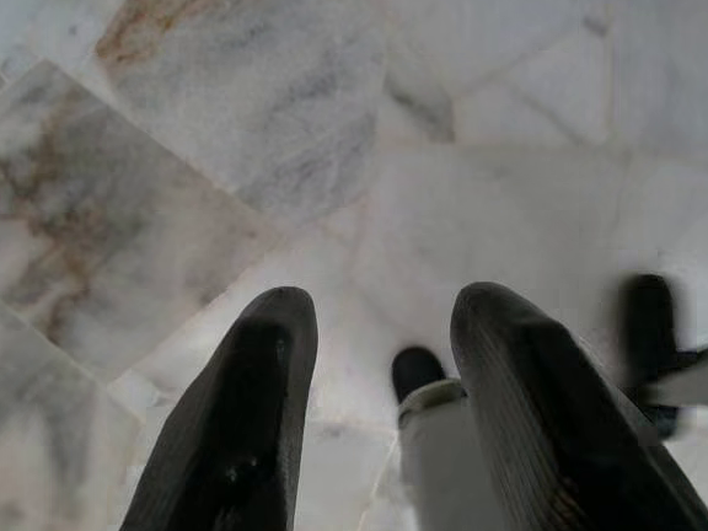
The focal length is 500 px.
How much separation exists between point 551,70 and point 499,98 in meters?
0.076

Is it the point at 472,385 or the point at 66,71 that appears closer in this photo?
the point at 472,385

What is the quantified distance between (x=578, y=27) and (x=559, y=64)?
0.180ft

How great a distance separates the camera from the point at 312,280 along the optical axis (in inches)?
25.94

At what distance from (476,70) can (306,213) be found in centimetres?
29.4

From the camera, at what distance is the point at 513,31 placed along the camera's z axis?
657mm

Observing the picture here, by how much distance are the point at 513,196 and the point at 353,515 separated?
469 millimetres

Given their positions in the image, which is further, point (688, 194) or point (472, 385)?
point (688, 194)

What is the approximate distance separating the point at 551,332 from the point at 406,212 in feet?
1.933

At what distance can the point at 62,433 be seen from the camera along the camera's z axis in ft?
2.223

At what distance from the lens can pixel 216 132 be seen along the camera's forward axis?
0.679 metres

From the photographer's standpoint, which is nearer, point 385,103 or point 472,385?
point 472,385

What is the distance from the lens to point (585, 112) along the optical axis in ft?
2.113

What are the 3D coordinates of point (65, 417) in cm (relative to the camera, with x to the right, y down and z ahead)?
(-40.2, 21.2, 67.8)

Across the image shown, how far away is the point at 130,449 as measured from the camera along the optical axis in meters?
0.671

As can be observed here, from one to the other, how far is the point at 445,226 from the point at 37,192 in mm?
576

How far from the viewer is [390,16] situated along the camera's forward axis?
0.671m

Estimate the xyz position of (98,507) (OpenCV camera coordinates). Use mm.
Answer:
(-353, 334, 672)

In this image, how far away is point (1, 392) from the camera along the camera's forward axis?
68.6 centimetres

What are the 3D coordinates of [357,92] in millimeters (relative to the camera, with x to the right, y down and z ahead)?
(4, -233, 668)

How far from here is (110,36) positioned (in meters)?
0.702
